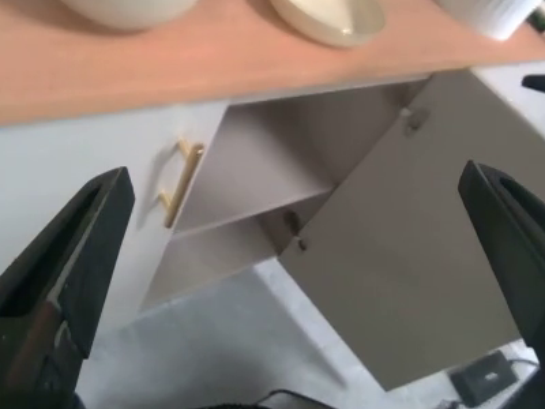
Q: Camera distance of the point at (123,345), in inches?
A: 36.8 in
Q: What distance separates the point at (211,94) from the camera, in inches?
A: 12.8 in
Q: Would you say the point at (323,397) is behind the point at (447,349), depth-wise, from the camera's view?
A: Yes
Q: In terms of depth, which comes first from the camera: the point at (40,130) or the point at (222,296)?
A: The point at (40,130)
Q: distance the point at (222,296) and the point at (447,349)
Report lengths in inches.
A: 20.5 in
Q: Does the point at (149,162) lie beyond 27 in of the camera?
A: No
